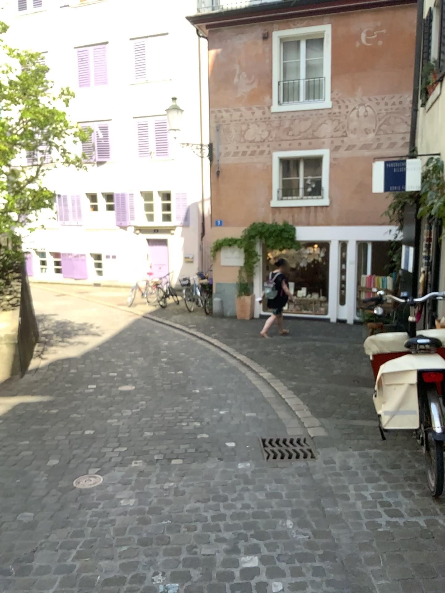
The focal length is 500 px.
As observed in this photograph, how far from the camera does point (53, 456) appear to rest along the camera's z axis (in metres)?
3.71

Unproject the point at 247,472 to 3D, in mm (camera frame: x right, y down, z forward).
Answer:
(166, 1200, 3355)

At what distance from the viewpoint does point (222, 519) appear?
8.99 feet

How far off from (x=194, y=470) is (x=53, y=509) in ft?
3.08

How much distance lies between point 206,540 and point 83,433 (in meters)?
1.98

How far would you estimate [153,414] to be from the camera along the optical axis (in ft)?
15.2

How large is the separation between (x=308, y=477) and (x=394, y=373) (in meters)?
0.97

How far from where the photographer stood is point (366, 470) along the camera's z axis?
3.29 m

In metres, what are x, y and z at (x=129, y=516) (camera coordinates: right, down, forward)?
(-0.53, 1.25, 2.80)

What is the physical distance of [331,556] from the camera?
2.36 meters

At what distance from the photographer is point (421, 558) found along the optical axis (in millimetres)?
2316

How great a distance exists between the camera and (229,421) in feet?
14.5

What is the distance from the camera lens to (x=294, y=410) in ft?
15.5

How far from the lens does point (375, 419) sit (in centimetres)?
424

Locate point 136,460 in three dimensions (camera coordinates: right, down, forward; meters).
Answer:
(-0.62, 1.19, 3.57)
